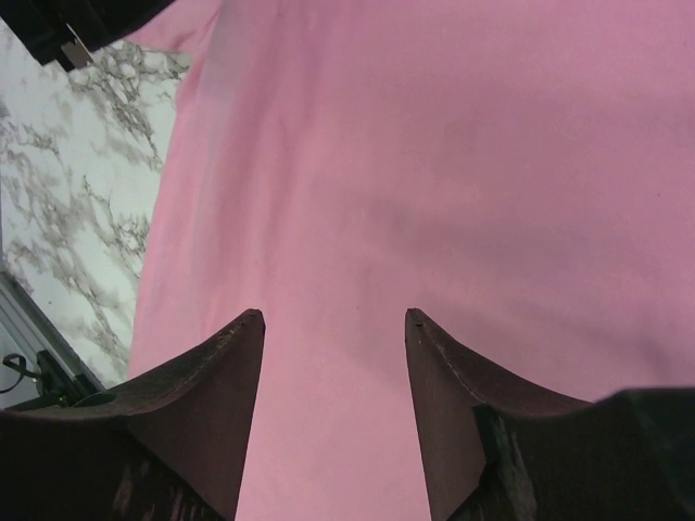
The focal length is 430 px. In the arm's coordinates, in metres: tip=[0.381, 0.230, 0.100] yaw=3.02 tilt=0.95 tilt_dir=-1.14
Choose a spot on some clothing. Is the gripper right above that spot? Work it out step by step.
Clothing: at (476, 163)
Spot straight below the gripper: (432, 287)
Offset right in the picture ≈ 0.022 m
Offset up in the picture ≈ 0.058 m
Picture right, in the arm's axes = (cos(yaw), sin(yaw)) = (cos(3.02), sin(3.02)) = (-0.993, 0.121)
Picture up, in the arm's axes = (-sin(yaw), cos(yaw)) = (-0.121, -0.993)
Move = offset right × picture right + offset up × picture up = 0.022 × (-0.993, 0.121) + 0.058 × (-0.121, -0.993) = (-0.029, -0.055) m
New position = tip + move = (0.381, 0.230) + (-0.029, -0.055) = (0.352, 0.175) m
Distance to move = √((-0.029)² + (-0.055)²) = 0.062 m
Lined up (within 0.02 m)? 0.062 ≥ 0.02, so no
